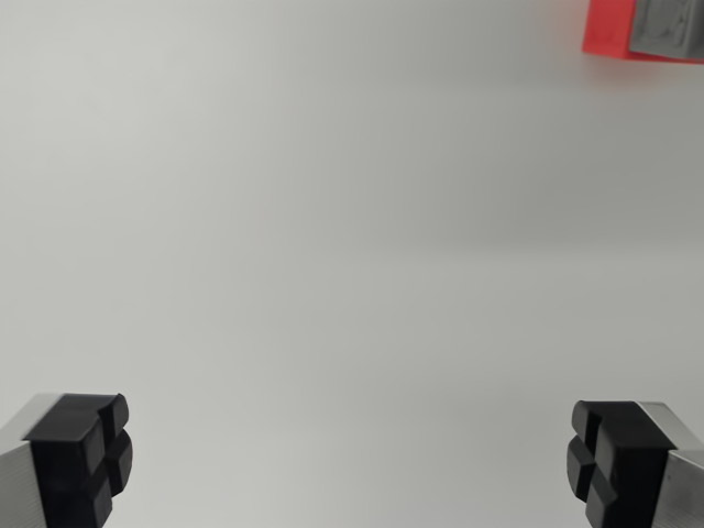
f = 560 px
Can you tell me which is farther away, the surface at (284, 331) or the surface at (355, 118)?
In terms of distance to the camera, between the surface at (284, 331) and the surface at (355, 118) the larger belongs to the surface at (284, 331).

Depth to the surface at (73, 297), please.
The surface at (73, 297) sits 392 millimeters from the camera.

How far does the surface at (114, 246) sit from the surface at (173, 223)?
The actual distance between the surface at (173, 223) and the surface at (114, 246) is close to 44 millimeters.

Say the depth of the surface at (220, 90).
From where the picture was taken, the surface at (220, 90) is about 339 millimeters away.

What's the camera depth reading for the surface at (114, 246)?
Measured from the camera, the surface at (114, 246) is 378 millimeters away.

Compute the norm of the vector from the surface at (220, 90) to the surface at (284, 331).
The estimated distance from the surface at (284, 331) to the surface at (220, 90) is 172 millimeters.

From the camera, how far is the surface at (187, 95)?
The surface at (187, 95) appears at a camera distance of 339 millimeters.

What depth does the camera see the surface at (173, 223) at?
Looking through the camera, the surface at (173, 223) is about 373 millimeters away.

